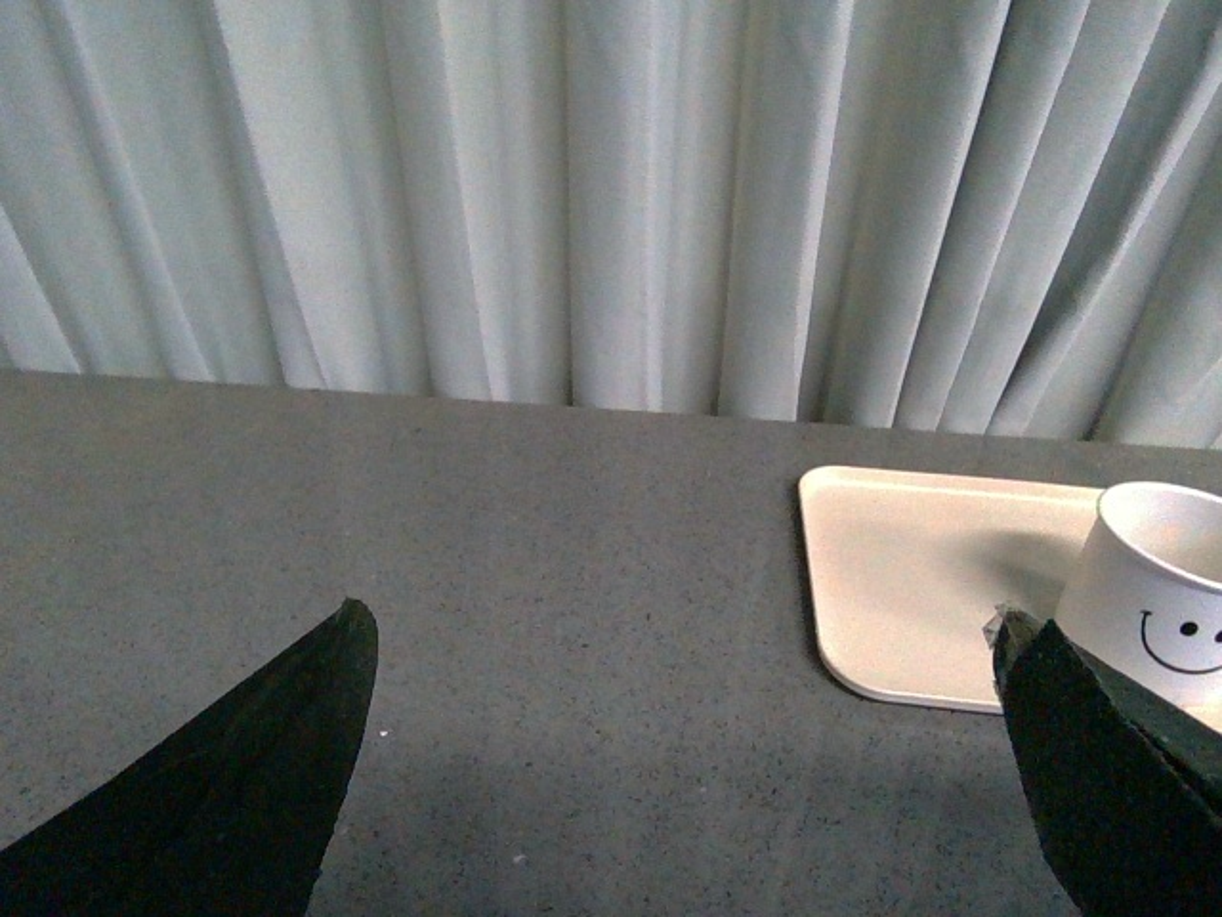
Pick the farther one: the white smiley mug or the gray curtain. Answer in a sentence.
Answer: Depth comparison of the white smiley mug and the gray curtain: the farther is the gray curtain.
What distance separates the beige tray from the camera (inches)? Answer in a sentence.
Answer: The estimated depth of the beige tray from the camera is 19.4 inches.
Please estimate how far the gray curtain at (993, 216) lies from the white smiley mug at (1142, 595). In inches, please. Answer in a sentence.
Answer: From the gray curtain at (993, 216) to the white smiley mug at (1142, 595) it is 12.1 inches.
